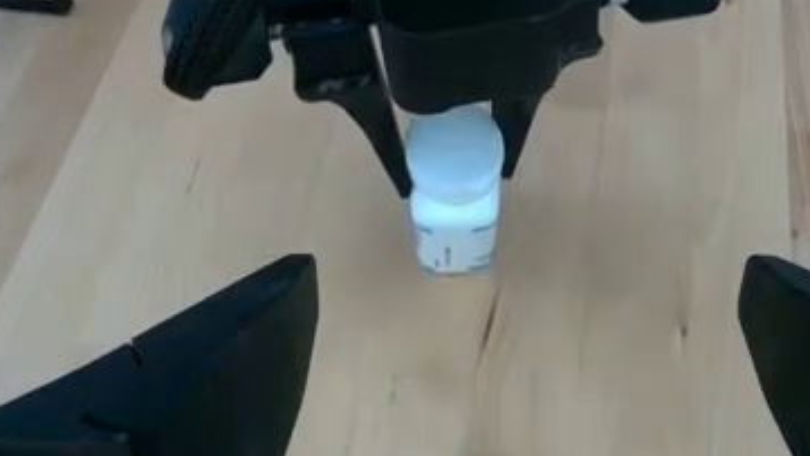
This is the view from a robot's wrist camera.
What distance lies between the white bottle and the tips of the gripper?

17.7 cm from the fingertips.

